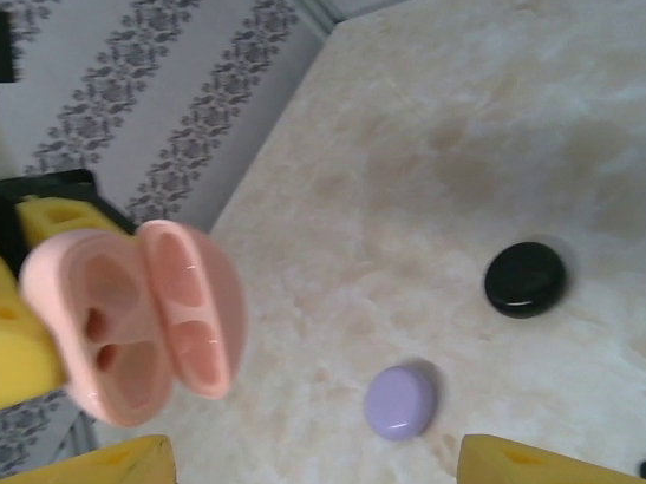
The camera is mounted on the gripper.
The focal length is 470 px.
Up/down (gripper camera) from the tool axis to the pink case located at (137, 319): up
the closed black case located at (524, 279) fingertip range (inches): 8.8
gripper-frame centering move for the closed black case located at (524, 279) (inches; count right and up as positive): 4.9, -1.8
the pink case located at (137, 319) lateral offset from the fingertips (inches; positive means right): -1.7
